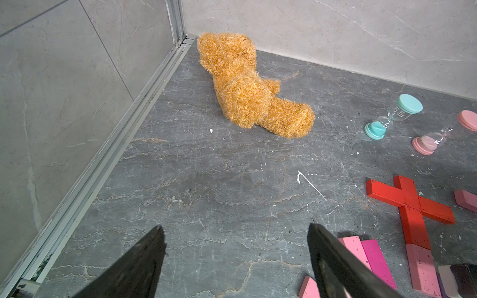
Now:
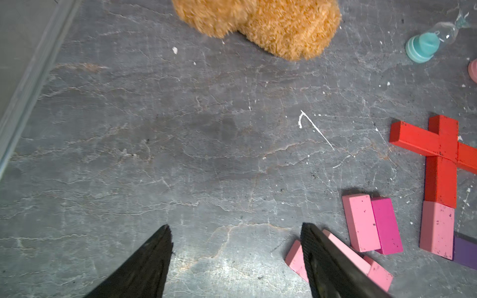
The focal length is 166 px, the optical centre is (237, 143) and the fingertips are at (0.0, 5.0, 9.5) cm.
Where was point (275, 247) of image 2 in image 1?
[288, 283]
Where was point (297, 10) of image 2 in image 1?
[289, 112]
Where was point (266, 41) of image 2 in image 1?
[271, 127]
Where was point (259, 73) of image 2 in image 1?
[267, 145]
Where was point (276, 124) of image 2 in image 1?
[281, 180]
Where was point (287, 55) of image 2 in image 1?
[285, 135]
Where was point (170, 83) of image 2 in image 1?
[207, 151]
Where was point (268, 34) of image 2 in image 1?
[273, 124]
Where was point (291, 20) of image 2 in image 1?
[286, 117]
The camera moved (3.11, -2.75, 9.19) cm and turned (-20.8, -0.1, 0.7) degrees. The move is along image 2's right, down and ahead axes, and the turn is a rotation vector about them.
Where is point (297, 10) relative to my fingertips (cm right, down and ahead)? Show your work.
Match in image 1: (289, 112)
Lens distortion: small, but non-square pixels can throw off triangulation
Estimated depth ≈ 17.7 cm
Right of the camera ≈ 6.4 cm
Down from the camera ≈ -13.3 cm
From the fingertips = (right, down, depth) − fingertips = (6.4, -13.3, 17.7) − (0.0, 5.0, 9.5) = (6.4, -18.3, 8.2) cm
Would closing now pinch that exact spot? no
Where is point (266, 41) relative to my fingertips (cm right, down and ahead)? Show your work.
Match in image 1: (271, 127)
Lens distortion: small, but non-square pixels can throw off triangulation
Estimated depth ≈ 20.5 cm
Right of the camera ≈ 3.5 cm
Down from the camera ≈ -11.8 cm
From the fingertips = (right, down, depth) − fingertips = (3.5, -11.8, 20.5) − (0.0, 5.0, 9.5) = (3.5, -16.8, 11.0) cm
Would closing now pinch that exact spot? no
